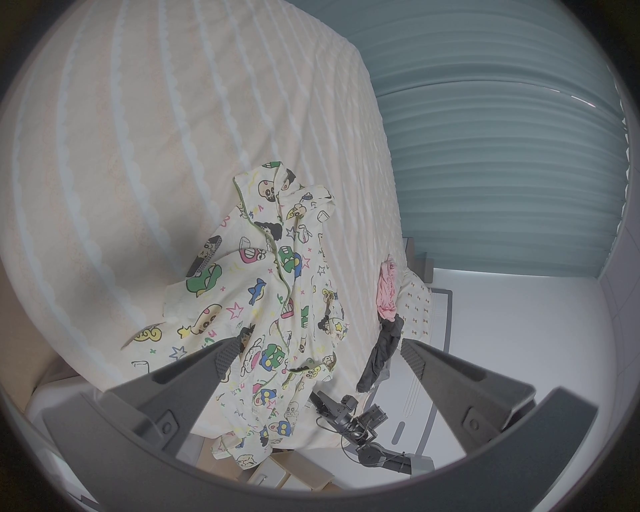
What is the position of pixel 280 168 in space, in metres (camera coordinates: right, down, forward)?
(-0.069, -0.157, 0.286)

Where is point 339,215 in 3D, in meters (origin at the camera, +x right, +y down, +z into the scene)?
(0.056, -0.114, 0.475)

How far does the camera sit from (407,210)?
4.715ft

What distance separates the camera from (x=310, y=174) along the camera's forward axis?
0.364 metres

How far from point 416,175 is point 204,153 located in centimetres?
146.0

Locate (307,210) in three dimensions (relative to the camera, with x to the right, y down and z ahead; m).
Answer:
(-0.022, -0.083, 0.308)

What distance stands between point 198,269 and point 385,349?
979 millimetres

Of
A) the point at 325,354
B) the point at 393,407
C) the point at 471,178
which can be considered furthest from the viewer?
the point at 471,178

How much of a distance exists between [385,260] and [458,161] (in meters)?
0.981

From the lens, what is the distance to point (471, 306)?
47.03 inches

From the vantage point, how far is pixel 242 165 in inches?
9.22

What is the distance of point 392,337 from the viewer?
33.56 inches

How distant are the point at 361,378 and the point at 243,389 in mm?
742

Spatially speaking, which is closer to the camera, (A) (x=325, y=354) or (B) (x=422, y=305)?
(A) (x=325, y=354)

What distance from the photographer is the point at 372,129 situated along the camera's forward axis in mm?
717

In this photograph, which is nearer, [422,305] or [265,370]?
[265,370]

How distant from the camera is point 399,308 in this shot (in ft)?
3.691

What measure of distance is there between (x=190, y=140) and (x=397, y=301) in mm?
1333

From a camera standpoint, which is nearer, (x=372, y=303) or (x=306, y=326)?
(x=306, y=326)

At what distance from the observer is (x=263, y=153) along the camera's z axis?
262 millimetres

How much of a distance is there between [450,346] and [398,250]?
862 millimetres

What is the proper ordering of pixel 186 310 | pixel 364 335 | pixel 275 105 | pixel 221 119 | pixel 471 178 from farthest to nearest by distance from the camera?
pixel 471 178
pixel 364 335
pixel 275 105
pixel 221 119
pixel 186 310

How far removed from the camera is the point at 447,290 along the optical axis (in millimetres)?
1413
